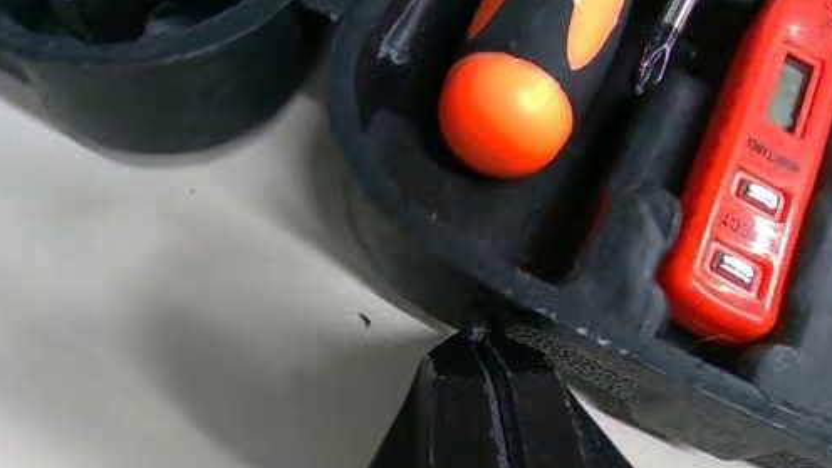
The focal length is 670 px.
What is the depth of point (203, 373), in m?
0.101
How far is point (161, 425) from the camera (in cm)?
9.8
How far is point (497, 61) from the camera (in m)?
0.101
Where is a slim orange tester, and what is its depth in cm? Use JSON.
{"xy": [769, 135], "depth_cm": 10.6}
